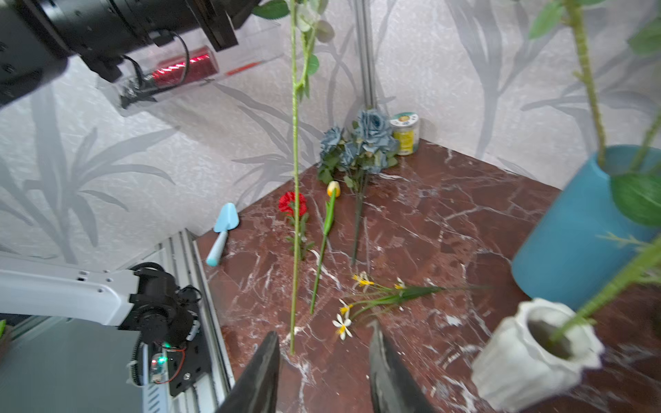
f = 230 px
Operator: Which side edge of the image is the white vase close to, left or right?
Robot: right
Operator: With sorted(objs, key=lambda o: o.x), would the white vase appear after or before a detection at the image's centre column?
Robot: after
